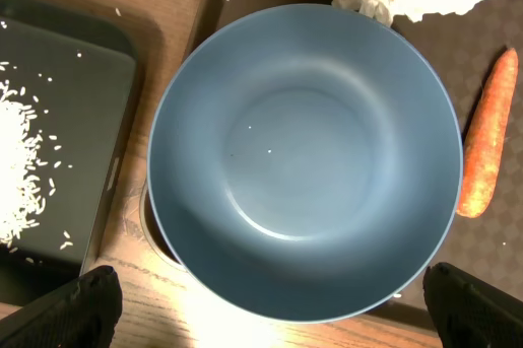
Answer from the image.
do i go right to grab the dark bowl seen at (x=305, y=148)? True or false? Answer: true
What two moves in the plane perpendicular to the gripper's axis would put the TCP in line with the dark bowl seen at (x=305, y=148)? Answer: It's 2.7 centimetres right and 2.7 centimetres down in the gripper's frame.
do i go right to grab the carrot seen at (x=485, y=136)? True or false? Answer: true
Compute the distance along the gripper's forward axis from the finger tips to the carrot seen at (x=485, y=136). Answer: The carrot seen at (x=485, y=136): 15.9 centimetres.
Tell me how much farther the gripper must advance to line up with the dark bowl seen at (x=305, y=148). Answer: 16.2 centimetres ahead.
